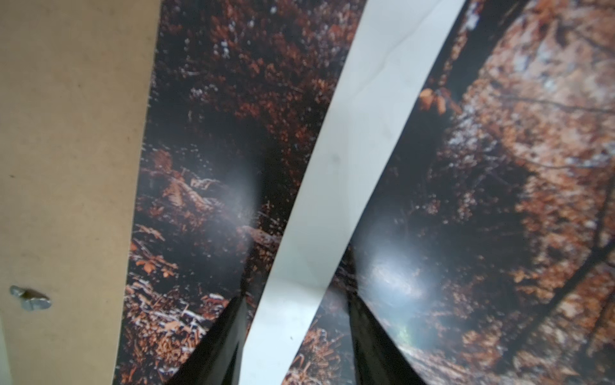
Is the brown backing board @ (66, 167) inside 6 centimetres of the manipulator's finger tips? -> no
